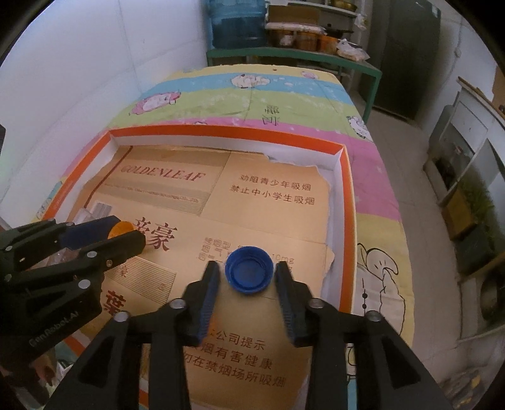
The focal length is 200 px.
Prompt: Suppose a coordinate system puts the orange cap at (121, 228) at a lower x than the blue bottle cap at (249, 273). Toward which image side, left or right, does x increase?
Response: right

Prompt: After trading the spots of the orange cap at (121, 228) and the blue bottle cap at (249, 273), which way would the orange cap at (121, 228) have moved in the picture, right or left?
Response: right

